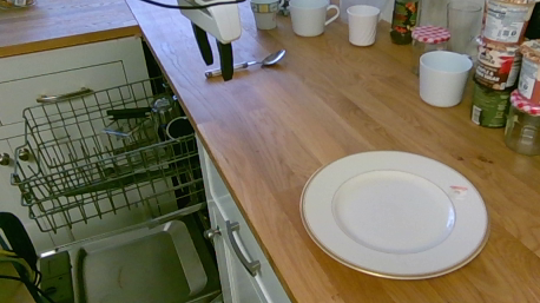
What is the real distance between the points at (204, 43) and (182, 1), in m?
0.09
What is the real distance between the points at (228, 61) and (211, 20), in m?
0.09
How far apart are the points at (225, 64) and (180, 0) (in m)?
0.16
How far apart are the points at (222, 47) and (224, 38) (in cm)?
5.3
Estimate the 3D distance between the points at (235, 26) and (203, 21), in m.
0.08
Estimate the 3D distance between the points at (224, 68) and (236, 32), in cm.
9.8
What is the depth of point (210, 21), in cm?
77.4
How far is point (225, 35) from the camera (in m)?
0.76
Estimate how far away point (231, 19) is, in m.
0.75
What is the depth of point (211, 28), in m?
0.78
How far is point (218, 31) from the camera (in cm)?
75.1
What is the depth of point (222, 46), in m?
0.81
